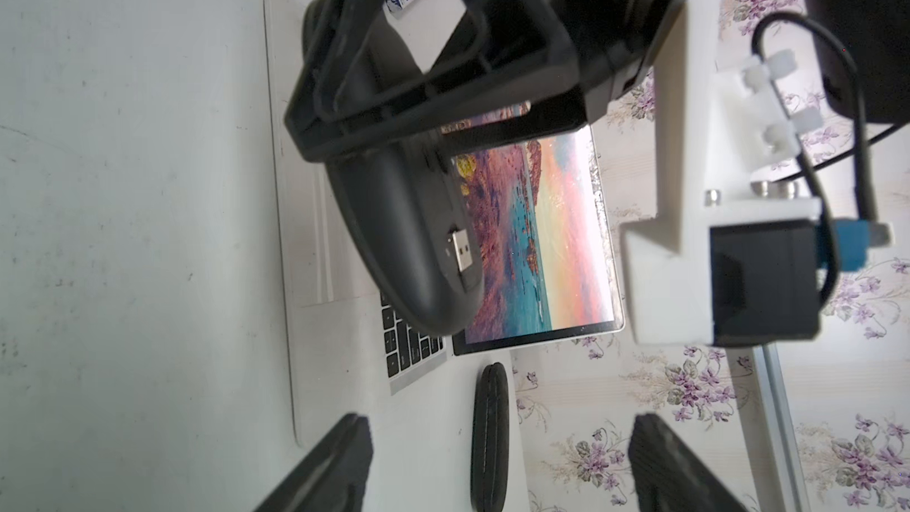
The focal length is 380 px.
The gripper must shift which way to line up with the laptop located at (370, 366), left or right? left
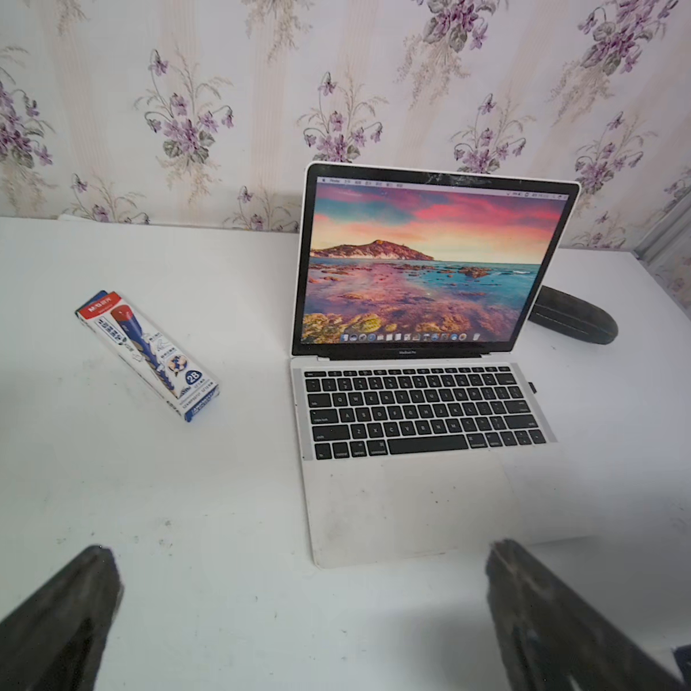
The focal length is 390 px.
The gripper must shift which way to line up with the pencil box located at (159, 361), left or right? left
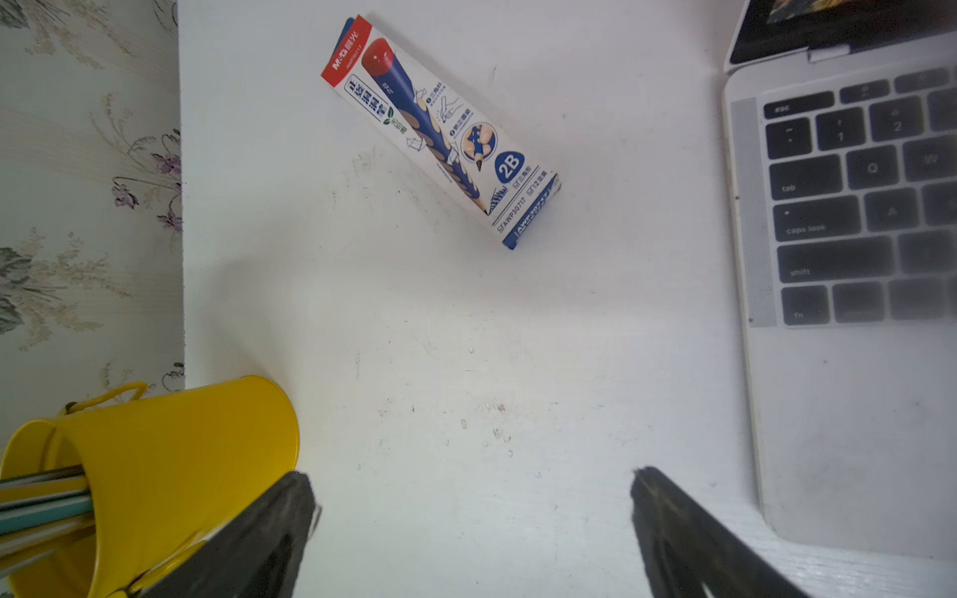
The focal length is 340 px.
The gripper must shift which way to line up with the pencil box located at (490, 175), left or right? right
